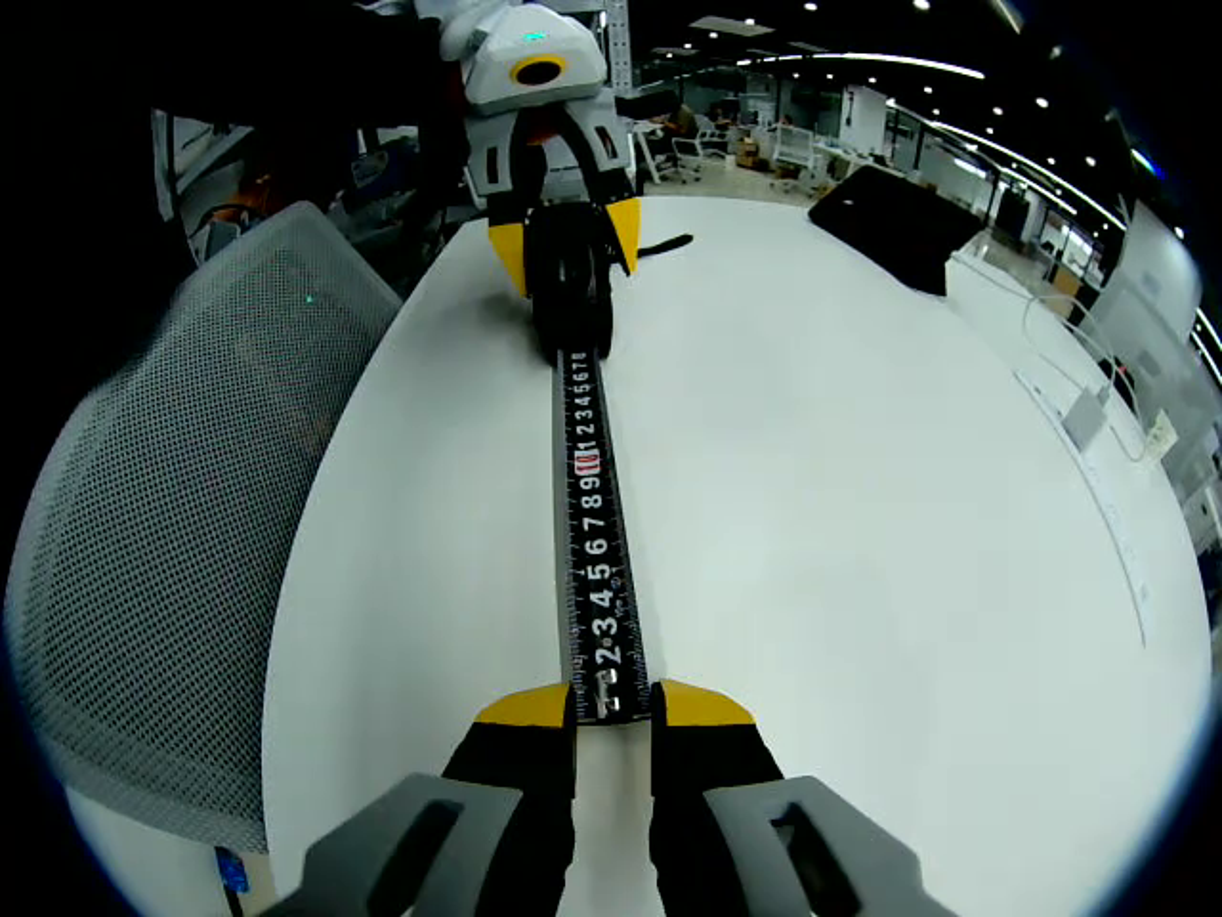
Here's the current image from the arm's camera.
Q: The black tape measure — how wide is it in reality?
A: The true width of the black tape measure is 23mm.
Q: I want to know how far the black tape measure is from the camera.
A: In camera coordinates, the black tape measure has a depth of 116mm.
